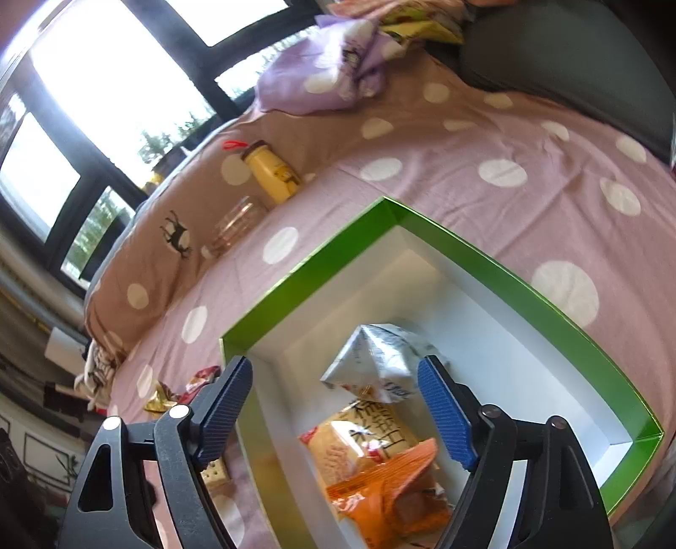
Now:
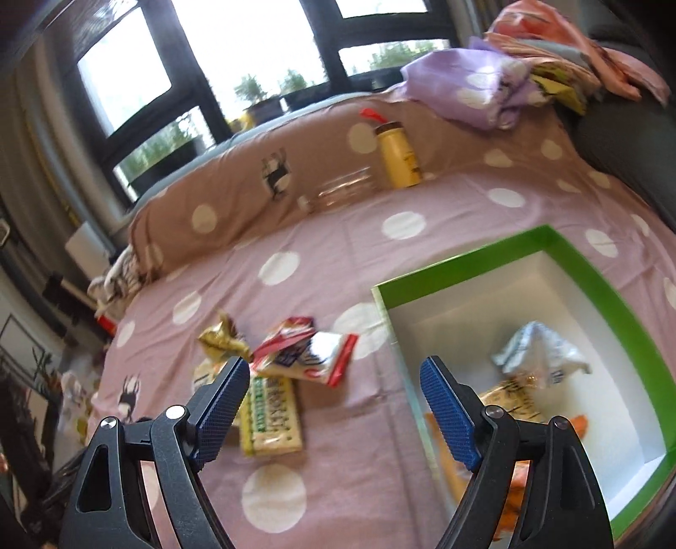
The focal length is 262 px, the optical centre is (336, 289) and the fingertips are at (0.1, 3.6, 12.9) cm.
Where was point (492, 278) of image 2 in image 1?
[352, 274]
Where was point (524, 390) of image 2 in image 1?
[375, 405]
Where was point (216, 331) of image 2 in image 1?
[154, 399]
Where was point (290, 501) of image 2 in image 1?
[234, 523]
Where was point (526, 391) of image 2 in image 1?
[378, 407]
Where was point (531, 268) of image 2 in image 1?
[398, 247]
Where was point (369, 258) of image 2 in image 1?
[254, 292]
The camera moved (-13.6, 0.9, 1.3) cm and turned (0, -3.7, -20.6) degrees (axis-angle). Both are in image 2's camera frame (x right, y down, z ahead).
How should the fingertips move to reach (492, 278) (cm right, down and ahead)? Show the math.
In image 1: (352, 274)
Lens distortion: too large to triangulate
Estimated depth ≈ 23.5 cm
Right of the camera ≈ 16.2 cm
Down from the camera ≈ -1.1 cm
Offset = (right, down, depth) − fingertips = (16.2, -1.1, 23.5) − (0.1, 3.6, 12.9) = (16.1, -4.7, 10.6) cm
Between the fingers? no
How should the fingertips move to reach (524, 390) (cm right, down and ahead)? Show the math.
In image 1: (375, 405)
Lens distortion: too large to triangulate
Estimated depth ≈ 15.0 cm
Right of the camera ≈ 14.3 cm
Down from the camera ≈ 7.7 cm
Offset = (right, down, depth) − fingertips = (14.3, 7.7, 15.0) − (0.1, 3.6, 12.9) = (14.2, 4.1, 2.1) cm
Between the fingers? no
